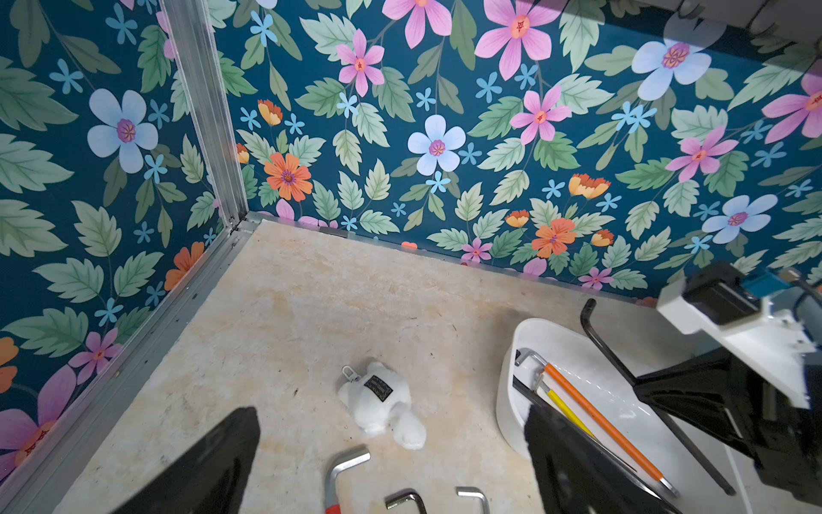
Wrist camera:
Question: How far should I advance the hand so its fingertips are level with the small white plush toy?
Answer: approximately 16 centimetres

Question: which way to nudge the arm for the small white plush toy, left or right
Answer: left

